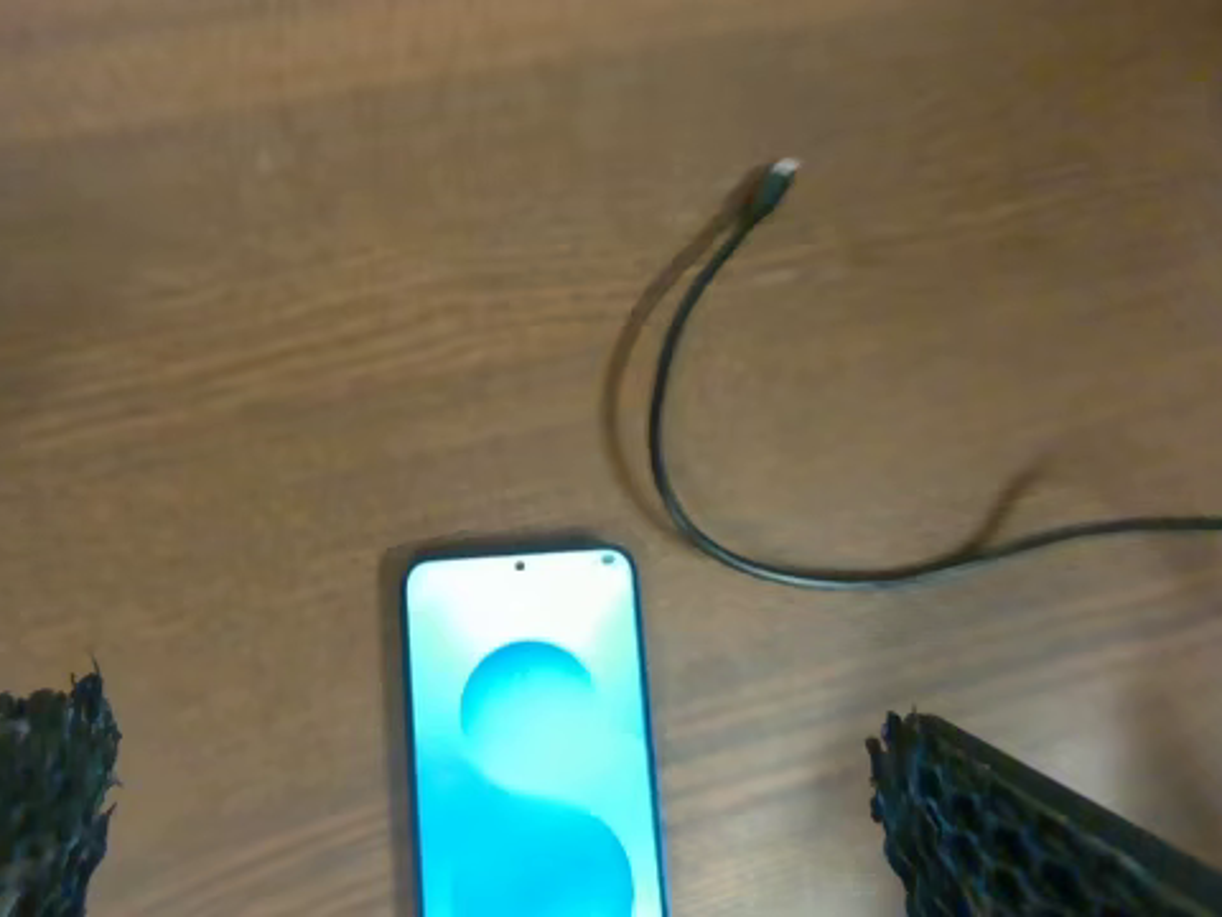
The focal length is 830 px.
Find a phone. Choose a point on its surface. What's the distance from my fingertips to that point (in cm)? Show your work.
Where the fingertips would meet: at (502, 753), depth ≈ 9.5 cm
Phone: at (523, 640), depth ≈ 26.3 cm
Forward = object depth − fingertip depth = 26.3 − 9.5 = 16.8 cm
Right of the fingertips ≈ 0.5 cm
Down from the fingertips ≈ 2.3 cm
Straight-line distance = √(forward² + right² + down²) = √(16.8² + 0.5² + 2.3²) = 17.0 cm
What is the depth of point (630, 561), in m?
0.273
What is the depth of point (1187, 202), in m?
0.344
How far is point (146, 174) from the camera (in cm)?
28.0
